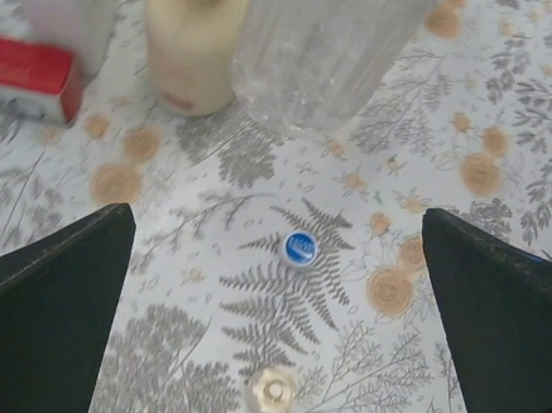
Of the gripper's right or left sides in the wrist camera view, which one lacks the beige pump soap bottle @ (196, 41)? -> right
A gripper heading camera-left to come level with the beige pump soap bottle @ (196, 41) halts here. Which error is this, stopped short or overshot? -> stopped short
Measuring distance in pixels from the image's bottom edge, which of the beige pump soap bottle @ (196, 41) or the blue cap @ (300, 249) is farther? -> the beige pump soap bottle
